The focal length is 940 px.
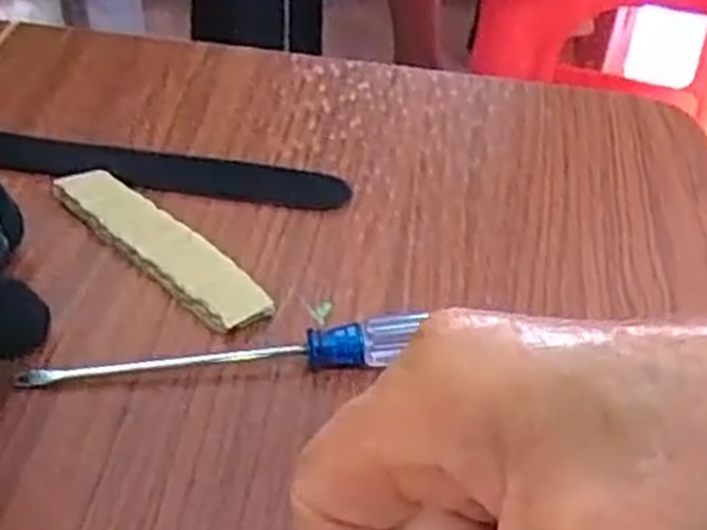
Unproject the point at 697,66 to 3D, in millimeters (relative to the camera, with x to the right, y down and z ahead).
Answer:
(408, -236, 1095)

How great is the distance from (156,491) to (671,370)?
131mm

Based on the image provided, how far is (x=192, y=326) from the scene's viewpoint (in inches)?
10.73

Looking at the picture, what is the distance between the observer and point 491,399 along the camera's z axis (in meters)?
0.161

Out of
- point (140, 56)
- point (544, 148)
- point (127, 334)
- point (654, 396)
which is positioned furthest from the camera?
point (140, 56)

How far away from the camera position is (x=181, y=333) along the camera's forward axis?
0.271 metres

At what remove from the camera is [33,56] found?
15.00 inches

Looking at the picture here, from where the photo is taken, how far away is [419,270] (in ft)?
0.981

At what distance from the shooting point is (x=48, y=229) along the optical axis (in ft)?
1.000

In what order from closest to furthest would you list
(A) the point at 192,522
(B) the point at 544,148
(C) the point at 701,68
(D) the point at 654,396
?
(D) the point at 654,396 → (A) the point at 192,522 → (B) the point at 544,148 → (C) the point at 701,68

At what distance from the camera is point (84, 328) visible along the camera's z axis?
272mm

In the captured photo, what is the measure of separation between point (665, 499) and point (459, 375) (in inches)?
1.55

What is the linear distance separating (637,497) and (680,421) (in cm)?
1.5

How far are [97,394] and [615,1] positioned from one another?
0.659 m

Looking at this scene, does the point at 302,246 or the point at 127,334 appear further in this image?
the point at 302,246

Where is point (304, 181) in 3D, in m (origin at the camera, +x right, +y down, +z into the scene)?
(-0.017, -0.029, 0.327)

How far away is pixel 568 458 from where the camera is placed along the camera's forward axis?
0.511 ft

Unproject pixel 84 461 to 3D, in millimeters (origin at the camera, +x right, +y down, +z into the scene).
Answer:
(-67, 49, 237)

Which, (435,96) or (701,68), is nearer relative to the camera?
(435,96)

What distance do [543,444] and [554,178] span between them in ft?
0.627

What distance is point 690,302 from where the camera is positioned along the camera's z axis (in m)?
0.293

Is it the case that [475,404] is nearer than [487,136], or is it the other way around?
[475,404]
